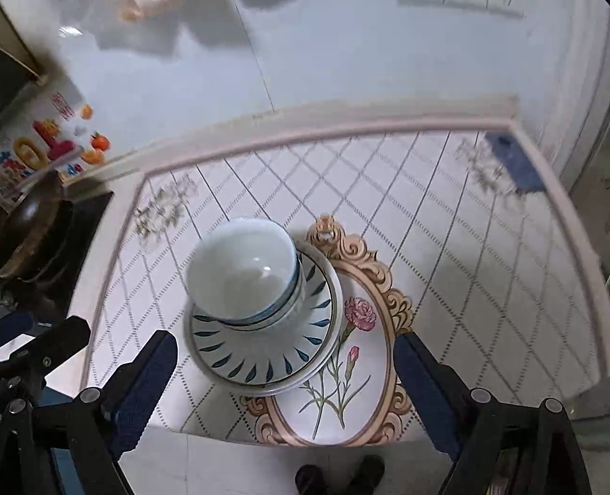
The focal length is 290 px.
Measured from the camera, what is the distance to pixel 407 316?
34.5cm

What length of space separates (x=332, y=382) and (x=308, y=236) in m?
0.213

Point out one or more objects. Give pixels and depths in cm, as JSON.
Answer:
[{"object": "dotted diamond grid", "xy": [452, 292], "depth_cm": 34.8}]

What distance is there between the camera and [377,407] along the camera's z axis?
29.3 cm

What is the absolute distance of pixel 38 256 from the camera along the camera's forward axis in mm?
434

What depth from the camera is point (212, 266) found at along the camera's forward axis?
1.041 feet

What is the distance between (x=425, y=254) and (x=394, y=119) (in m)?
0.321

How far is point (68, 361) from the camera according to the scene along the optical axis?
0.391 m

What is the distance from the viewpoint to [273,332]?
0.347m

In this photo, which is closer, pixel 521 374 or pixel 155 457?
pixel 521 374

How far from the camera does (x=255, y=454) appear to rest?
92.9 cm

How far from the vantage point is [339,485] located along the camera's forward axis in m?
0.810

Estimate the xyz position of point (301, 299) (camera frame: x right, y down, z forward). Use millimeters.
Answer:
(-4, 57, 315)

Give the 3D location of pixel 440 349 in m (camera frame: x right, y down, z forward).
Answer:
(0.166, 0.122, 0.314)

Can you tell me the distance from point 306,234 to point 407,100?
1.182 feet

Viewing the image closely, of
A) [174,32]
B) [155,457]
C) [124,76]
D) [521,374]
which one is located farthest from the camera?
[155,457]

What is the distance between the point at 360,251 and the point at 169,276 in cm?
30.8

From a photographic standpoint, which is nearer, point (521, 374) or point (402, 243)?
point (521, 374)
